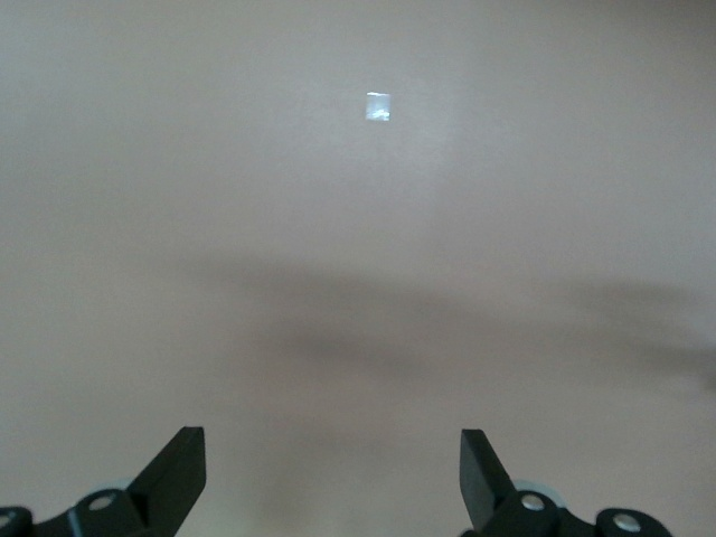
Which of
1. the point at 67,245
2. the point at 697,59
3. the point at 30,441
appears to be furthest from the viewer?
the point at 30,441

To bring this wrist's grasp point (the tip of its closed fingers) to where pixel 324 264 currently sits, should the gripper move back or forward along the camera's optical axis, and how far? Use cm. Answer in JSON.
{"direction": "forward", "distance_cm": 37.3}

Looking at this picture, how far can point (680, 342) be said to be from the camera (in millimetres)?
547

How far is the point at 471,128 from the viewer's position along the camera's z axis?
1.641 ft

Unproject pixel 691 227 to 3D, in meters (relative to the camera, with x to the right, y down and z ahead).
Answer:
(0.398, -0.055, 0.518)

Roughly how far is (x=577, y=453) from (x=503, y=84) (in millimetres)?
486

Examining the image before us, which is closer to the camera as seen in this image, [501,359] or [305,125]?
[305,125]

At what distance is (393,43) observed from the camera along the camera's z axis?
483 mm

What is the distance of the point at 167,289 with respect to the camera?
1.798 ft

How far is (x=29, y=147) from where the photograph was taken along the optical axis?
516mm

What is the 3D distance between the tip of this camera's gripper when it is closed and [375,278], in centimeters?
38.0

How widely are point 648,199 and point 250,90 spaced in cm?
48.6

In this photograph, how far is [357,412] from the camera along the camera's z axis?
57.7 cm

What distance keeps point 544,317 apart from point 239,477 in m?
0.464

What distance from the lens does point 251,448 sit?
0.592 m

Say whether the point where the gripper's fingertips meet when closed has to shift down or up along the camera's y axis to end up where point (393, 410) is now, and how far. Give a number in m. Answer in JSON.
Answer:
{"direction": "down", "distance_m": 0.119}

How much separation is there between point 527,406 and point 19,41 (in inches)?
29.73

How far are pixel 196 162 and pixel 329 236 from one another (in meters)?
0.181

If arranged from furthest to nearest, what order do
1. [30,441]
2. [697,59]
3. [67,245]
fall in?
[30,441], [67,245], [697,59]

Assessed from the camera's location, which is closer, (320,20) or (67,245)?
(320,20)

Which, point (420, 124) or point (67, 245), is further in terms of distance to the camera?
point (67, 245)

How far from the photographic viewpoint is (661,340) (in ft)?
1.796

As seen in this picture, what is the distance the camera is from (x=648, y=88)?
19.18 inches

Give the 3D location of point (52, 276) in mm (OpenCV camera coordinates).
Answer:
(-395, 4, 548)

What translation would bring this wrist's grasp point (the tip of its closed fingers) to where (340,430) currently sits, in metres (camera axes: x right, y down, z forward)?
(-0.018, 0.149, 0.419)

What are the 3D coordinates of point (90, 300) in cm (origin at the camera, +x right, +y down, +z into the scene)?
(-34.9, 3.5, 55.3)

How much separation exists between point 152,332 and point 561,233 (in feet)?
1.737
